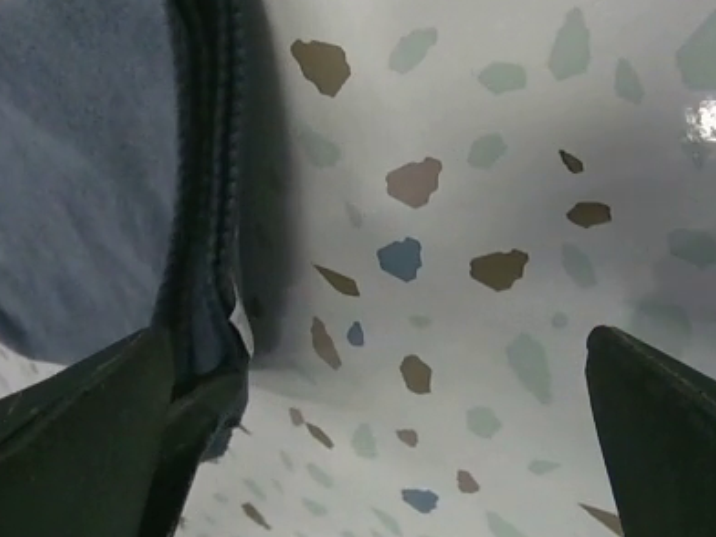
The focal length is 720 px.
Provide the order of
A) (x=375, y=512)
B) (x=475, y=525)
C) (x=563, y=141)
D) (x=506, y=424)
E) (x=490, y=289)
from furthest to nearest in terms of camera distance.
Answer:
(x=375, y=512), (x=475, y=525), (x=506, y=424), (x=490, y=289), (x=563, y=141)

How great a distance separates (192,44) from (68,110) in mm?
93

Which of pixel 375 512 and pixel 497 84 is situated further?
pixel 375 512

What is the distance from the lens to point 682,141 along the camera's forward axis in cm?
13.3

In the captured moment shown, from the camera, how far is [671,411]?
0.105 m

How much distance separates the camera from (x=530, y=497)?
21.6 centimetres

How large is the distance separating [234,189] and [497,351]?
0.273 feet

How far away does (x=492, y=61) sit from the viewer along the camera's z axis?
15.2 centimetres

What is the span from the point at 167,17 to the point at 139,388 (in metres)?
0.103

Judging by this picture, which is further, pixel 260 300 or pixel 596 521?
pixel 260 300

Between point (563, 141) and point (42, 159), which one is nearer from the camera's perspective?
point (563, 141)

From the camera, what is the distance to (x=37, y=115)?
0.894ft

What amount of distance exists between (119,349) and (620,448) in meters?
0.092

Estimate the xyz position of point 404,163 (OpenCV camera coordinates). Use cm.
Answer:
(1.2, -2.7, 18.3)

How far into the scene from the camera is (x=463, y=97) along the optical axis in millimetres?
161

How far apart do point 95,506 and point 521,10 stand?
11.8 centimetres

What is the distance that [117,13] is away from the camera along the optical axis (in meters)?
0.203

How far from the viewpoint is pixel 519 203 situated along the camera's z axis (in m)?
0.166

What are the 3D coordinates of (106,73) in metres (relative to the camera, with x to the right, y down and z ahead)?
(-0.078, -0.061, 0.225)

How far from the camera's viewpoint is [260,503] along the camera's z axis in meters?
0.356

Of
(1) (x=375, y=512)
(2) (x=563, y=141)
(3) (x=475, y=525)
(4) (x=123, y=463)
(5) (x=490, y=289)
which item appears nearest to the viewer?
(4) (x=123, y=463)

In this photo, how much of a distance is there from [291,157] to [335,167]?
17 mm

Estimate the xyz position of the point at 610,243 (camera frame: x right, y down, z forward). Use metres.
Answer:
(0.055, -0.005, 0.154)
